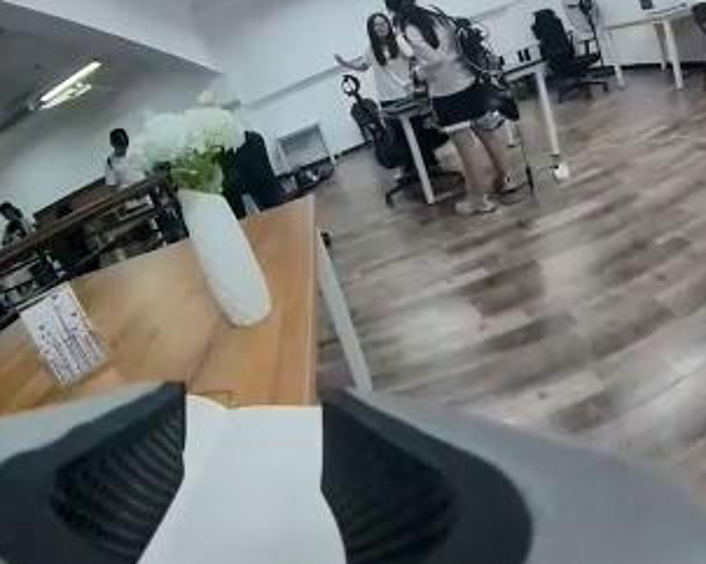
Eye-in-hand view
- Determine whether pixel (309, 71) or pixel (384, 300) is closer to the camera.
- Pixel (384, 300).
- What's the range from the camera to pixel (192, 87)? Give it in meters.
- 4.45 m.
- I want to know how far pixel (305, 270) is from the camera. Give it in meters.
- 0.58 m.
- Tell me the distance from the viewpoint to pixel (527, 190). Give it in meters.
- 2.39 m.
